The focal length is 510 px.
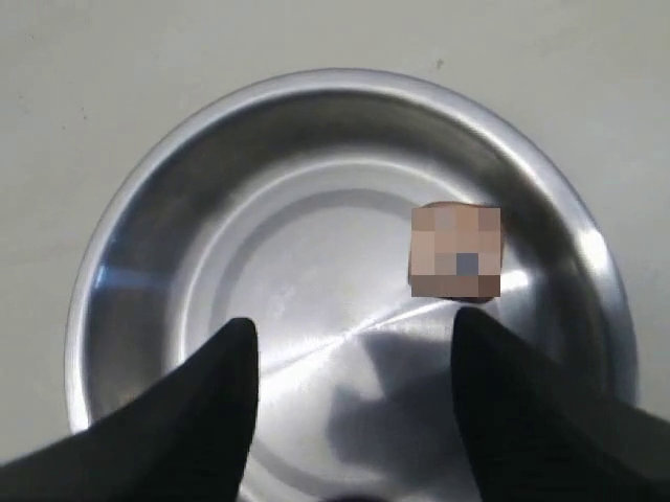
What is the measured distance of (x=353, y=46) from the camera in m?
0.225

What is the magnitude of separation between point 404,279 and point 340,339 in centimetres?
3.4

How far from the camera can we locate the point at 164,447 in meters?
0.065

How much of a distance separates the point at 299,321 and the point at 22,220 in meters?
0.152

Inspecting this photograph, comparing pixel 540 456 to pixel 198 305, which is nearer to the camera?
pixel 540 456

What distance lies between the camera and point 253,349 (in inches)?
4.45

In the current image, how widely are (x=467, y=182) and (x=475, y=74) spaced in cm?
4.8

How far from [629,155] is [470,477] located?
12.9 cm

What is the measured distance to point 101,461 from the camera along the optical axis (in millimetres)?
61

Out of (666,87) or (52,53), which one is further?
(52,53)

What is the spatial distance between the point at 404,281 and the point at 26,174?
19.5cm

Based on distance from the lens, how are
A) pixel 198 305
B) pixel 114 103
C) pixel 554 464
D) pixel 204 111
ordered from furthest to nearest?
pixel 114 103, pixel 198 305, pixel 204 111, pixel 554 464

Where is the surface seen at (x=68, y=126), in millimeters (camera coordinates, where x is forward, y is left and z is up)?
(257, 131, 52)

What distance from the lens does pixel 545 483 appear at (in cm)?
7.0

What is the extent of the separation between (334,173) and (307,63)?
0.055 metres

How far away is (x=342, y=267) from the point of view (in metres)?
0.208

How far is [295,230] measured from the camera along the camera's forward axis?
0.705ft

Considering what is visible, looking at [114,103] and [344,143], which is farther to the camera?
[114,103]

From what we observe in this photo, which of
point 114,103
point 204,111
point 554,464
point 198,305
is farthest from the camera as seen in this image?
point 114,103

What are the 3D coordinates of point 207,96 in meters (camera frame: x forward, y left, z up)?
(0.240, 0.058, 0.062)

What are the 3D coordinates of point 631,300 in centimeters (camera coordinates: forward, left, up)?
(18.1, -10.3, -2.4)

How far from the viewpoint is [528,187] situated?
6.26 inches

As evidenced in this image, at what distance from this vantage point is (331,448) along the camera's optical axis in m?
0.197
